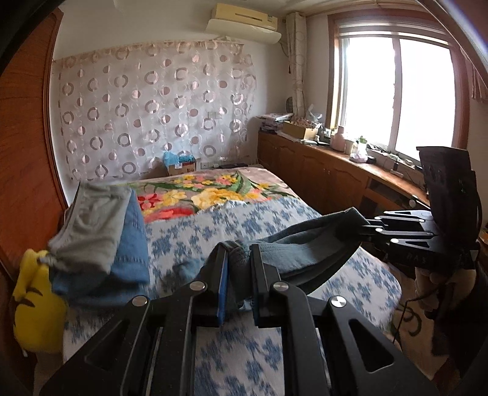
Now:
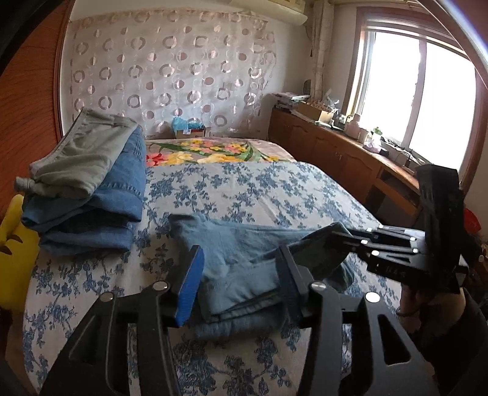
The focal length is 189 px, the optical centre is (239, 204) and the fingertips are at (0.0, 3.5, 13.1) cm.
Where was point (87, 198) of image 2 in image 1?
[106, 275]
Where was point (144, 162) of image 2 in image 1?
[143, 228]
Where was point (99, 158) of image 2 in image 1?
[108, 239]
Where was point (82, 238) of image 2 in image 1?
[105, 300]
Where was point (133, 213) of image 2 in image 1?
[143, 279]
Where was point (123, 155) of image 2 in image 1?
[125, 229]
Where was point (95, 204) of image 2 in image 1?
[113, 277]
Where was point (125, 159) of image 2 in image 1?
[128, 233]
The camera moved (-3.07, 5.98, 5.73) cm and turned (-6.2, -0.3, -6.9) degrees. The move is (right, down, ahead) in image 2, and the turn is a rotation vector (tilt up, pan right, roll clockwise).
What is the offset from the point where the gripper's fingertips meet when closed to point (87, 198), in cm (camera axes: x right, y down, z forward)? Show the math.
Match in image 1: (106, 275)
Lens distortion: too large to triangulate
Estimated depth: about 15.3 cm
Right of the camera: about -16.2 cm
Down from the camera: about -0.7 cm
Offset = (right, down, depth) - fingertips = (-16.2, -0.7, 15.3) - (0.0, 3.5, 13.1) = (-16.2, -4.2, 2.2) cm
Between the fingers? no
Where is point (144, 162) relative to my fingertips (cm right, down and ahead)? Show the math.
Match in image 1: (143, 228)
Lens distortion: too large to triangulate
Estimated depth: about 26.9 cm
Right of the camera: about -15.1 cm
Down from the camera: about -6.8 cm
Offset = (right, down, depth) - fingertips = (-15.1, -6.8, 26.9) - (0.0, 3.5, 13.1) = (-15.1, -10.3, 13.8) cm
Between the fingers? no
